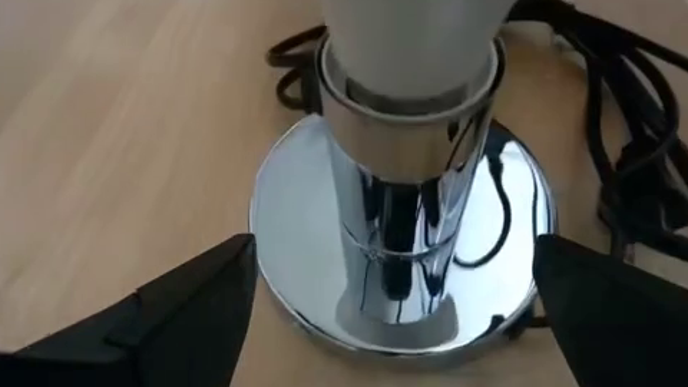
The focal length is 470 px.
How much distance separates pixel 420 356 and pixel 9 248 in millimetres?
174

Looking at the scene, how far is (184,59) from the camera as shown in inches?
9.56

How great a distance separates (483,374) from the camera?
164 millimetres

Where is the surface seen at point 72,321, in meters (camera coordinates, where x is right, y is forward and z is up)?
(-0.103, 0.179, -0.049)

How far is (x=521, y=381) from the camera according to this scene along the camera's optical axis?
162mm

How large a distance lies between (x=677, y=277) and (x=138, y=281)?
8.44 inches

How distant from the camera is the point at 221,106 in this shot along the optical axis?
227 mm

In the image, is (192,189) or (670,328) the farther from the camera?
(192,189)

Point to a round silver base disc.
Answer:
(306, 271)

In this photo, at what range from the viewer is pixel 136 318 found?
0.221 ft

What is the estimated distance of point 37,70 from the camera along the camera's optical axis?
241mm

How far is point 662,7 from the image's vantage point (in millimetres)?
241

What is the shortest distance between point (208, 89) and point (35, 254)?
0.346 feet

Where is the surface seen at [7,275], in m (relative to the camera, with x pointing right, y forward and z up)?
(-0.137, 0.191, -0.033)

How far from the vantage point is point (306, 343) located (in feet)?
0.573

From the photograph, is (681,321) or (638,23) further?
(638,23)

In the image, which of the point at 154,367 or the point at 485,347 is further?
the point at 485,347
